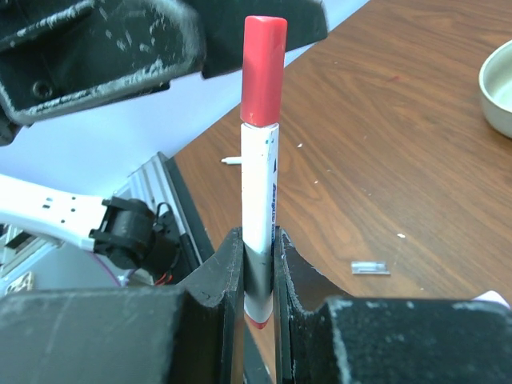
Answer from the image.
Before the grasp: does the white-bodied pen seen at x=266, y=32 fit within a 3 cm grip aperture? (Y/N) Y
